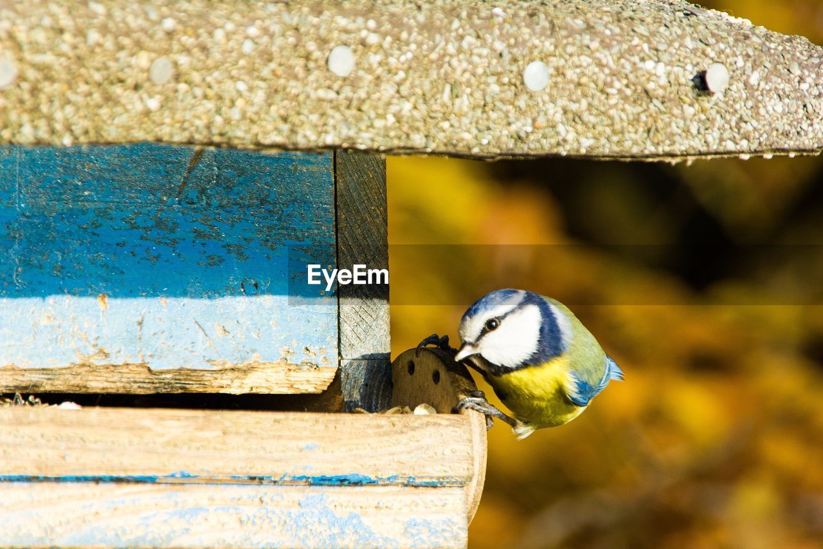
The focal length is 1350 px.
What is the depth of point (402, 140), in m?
0.518
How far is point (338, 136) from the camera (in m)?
0.514
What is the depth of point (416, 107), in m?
0.520
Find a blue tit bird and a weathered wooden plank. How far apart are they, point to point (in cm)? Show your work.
Blue tit bird: at (532, 358), depth ≈ 71.6 cm
Weathered wooden plank: at (366, 297), depth ≈ 68.2 cm
Offset in the image plane ≈ 9.3 cm
Depth offset = 71.6 - 68.2 = 3.4 cm
Distance = sqrt(offset in the image plane^2 + depth offset^2) = sqrt(9.3^2 + 3.4^2) = 9.9 cm
